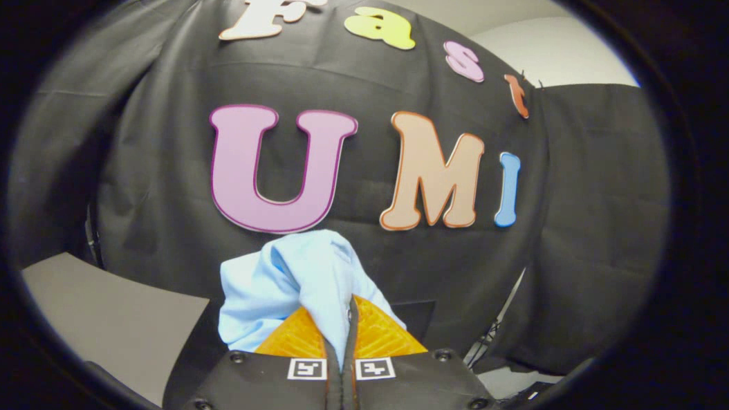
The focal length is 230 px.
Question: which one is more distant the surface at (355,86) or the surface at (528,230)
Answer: surface at (528,230)

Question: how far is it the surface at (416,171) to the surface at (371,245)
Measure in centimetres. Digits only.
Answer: 21.4

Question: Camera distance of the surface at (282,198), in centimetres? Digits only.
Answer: 42.7

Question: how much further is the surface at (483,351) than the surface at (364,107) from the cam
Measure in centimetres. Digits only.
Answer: 47.0

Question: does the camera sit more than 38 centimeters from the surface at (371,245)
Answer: yes

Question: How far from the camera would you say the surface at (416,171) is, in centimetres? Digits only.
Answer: 48.7

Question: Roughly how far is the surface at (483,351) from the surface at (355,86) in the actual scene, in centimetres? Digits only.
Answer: 156.8

